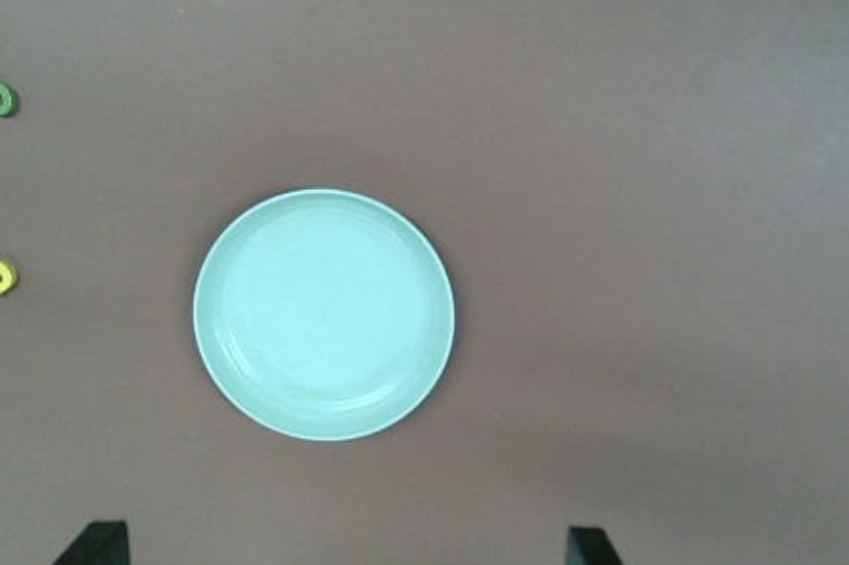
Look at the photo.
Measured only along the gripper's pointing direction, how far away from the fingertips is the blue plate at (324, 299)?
0.418 m
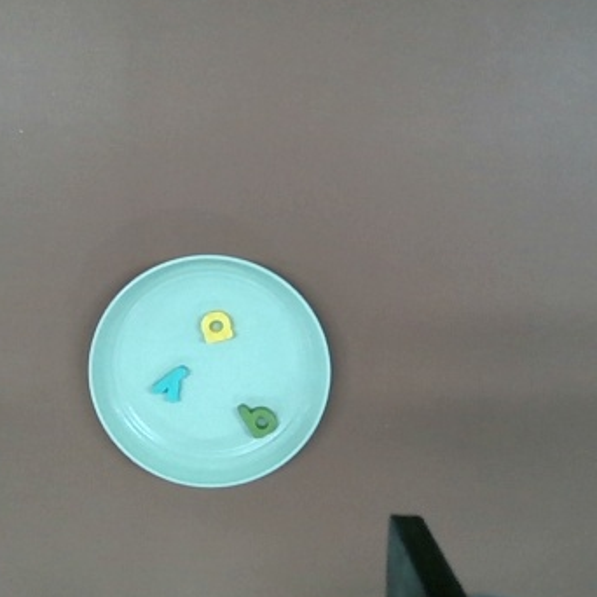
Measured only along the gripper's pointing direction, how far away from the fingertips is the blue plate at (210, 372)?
0.406 m
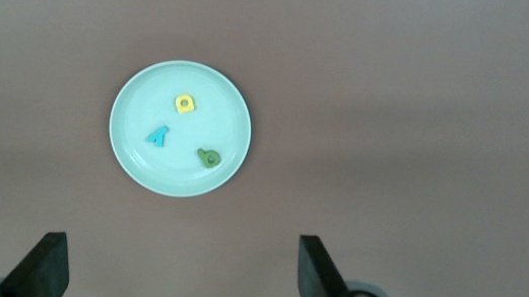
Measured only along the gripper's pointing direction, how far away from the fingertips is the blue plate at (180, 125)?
0.407 m
